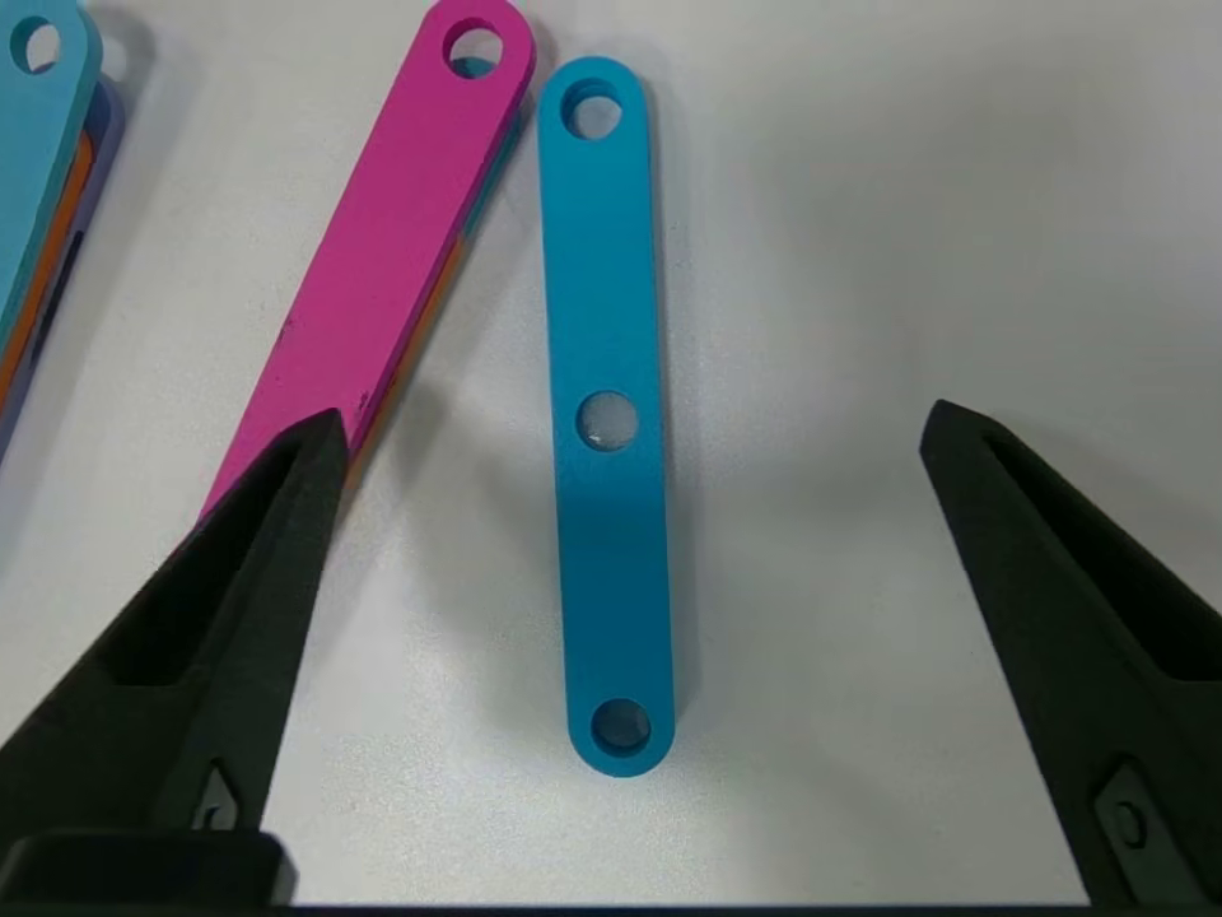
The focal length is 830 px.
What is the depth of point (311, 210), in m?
0.148
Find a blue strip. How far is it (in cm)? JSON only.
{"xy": [596, 170], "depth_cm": 13.4}
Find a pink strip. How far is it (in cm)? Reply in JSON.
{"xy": [443, 119], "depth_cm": 13.2}
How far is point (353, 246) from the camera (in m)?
0.135
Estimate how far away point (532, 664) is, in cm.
14.4
